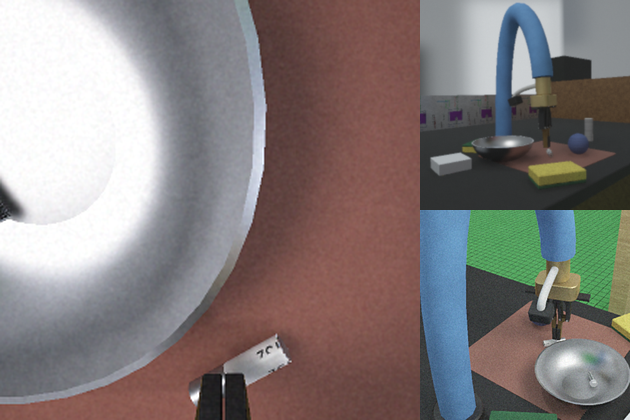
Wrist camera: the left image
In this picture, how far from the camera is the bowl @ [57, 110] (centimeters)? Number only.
14.2
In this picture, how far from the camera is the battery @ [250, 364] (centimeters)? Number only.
14.9
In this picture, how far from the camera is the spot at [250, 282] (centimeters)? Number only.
15.5
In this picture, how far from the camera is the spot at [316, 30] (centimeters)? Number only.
13.6
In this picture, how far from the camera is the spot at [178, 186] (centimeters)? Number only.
13.5
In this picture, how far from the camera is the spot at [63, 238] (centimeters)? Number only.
15.0
